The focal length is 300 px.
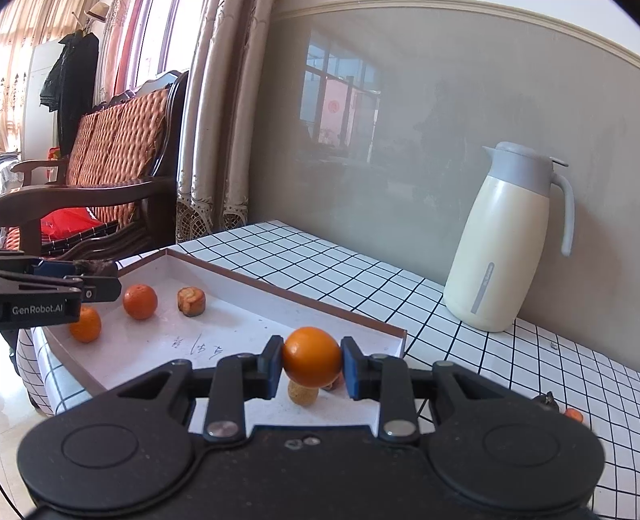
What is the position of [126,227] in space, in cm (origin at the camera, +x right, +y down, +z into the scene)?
(-57.5, -10.4, 75.8)

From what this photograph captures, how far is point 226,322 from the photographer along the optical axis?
336 mm

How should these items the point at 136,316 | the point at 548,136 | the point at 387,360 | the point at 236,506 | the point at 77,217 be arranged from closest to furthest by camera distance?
the point at 236,506, the point at 387,360, the point at 136,316, the point at 548,136, the point at 77,217

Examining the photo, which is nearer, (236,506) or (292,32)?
(236,506)

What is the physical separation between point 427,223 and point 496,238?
193 mm

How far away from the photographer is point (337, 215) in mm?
659

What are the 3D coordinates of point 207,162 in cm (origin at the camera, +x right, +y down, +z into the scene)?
(-27.0, -23.8, 66.5)

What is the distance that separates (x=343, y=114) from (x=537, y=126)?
39.6 cm

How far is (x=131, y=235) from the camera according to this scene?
0.763m

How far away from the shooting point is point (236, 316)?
0.352 m

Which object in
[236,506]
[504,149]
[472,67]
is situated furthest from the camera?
[472,67]

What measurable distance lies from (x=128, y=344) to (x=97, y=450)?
11.20 inches

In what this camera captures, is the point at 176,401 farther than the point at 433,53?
No

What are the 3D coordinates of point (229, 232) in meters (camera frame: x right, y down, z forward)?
(-0.190, -0.059, 0.613)

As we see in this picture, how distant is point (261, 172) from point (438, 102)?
47.1 centimetres

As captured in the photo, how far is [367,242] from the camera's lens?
632mm

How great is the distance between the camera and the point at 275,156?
0.720m

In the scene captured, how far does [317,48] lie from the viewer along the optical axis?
580 mm

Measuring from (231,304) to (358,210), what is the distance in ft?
1.186

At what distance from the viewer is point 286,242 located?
0.607m

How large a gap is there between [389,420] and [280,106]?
75.4 centimetres

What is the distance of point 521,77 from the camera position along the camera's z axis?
0.370 meters

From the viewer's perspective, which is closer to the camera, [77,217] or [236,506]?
[236,506]
